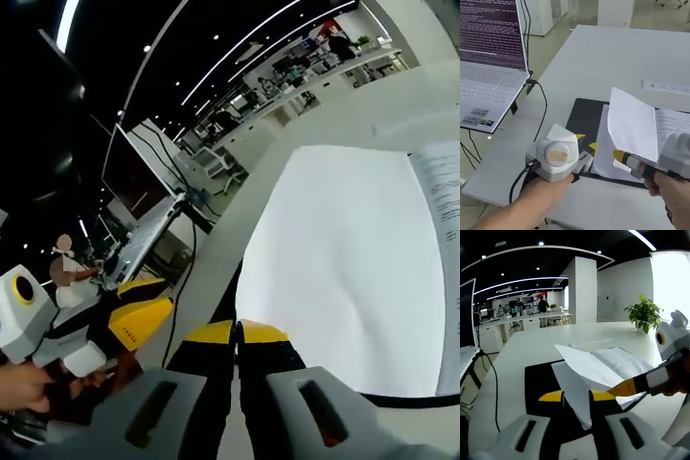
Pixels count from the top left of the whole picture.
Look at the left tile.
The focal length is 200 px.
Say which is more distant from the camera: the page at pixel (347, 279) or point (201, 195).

point (201, 195)

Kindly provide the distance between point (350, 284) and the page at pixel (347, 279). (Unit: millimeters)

6

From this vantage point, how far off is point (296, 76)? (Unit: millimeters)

4049

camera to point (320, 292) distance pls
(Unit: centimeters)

16.9

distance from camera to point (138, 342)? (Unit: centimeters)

11.4

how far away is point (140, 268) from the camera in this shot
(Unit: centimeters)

38.6

